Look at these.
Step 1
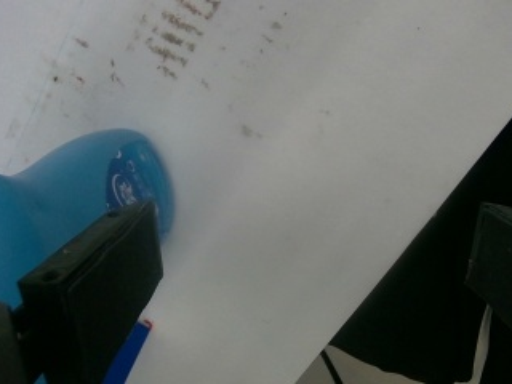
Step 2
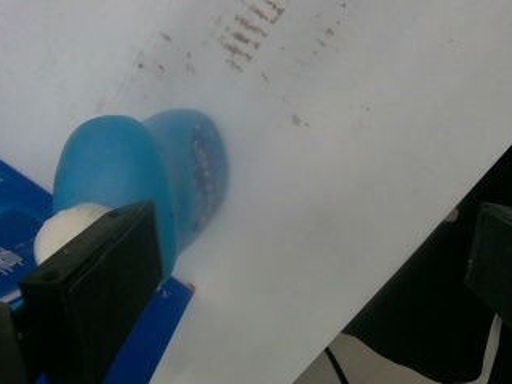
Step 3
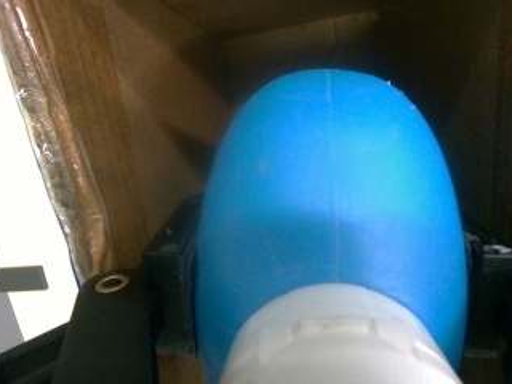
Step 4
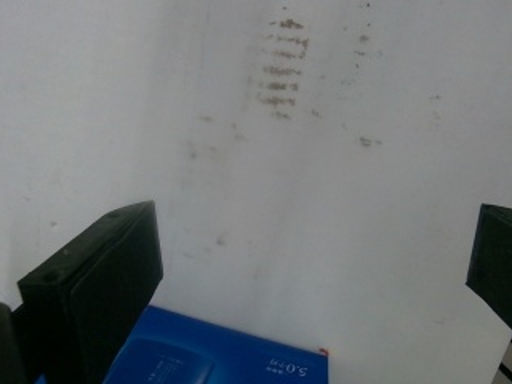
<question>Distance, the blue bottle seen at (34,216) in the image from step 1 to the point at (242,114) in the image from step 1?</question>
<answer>~16.1 cm</answer>
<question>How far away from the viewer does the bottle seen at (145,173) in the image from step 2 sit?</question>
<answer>~15.5 cm</answer>
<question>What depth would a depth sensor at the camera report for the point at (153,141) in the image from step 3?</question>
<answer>~10.3 cm</answer>
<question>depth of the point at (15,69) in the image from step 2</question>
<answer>~30.5 cm</answer>
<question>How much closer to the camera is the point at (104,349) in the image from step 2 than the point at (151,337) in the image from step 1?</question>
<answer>23.7 cm</answer>
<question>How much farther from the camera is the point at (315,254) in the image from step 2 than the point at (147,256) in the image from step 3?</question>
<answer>25.4 cm</answer>
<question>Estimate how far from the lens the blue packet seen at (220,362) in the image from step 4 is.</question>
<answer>~27.2 cm</answer>
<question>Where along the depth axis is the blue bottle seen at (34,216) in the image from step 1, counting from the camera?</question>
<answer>~12.4 cm</answer>
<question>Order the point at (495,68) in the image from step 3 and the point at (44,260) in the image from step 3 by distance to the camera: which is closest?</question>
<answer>the point at (495,68) in the image from step 3</answer>
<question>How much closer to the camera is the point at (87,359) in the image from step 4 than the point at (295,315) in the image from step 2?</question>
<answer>27.6 cm</answer>
